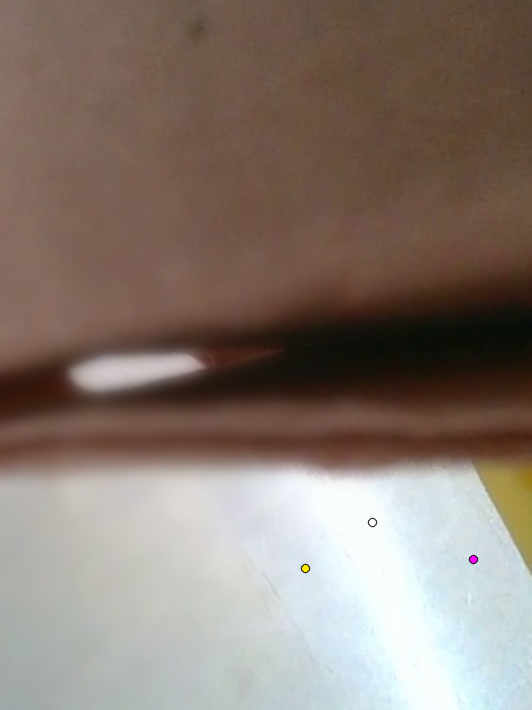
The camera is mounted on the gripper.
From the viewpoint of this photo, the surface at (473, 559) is 242 mm away.
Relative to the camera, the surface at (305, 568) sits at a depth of 218 mm.
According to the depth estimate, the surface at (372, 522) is 236 mm from the camera.
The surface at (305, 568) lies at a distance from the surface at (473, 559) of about 59 mm.
